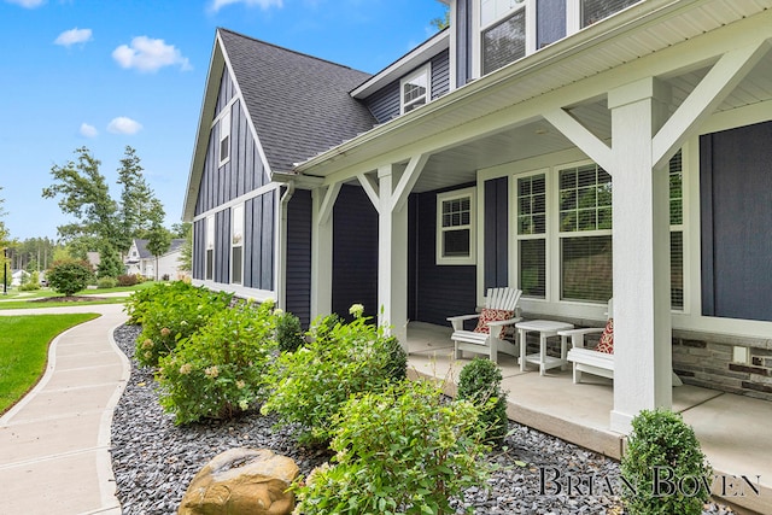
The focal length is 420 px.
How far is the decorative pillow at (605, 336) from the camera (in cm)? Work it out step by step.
Edges: (611, 317), (610, 354)
True size ≈ 34.3 cm
Size in pixels = √((611 - 610)² + (354 - 317)²) = 37 px
Distance = focal length × true size / size in pixels = 420 × 34.3 / 37 = 389.4 cm
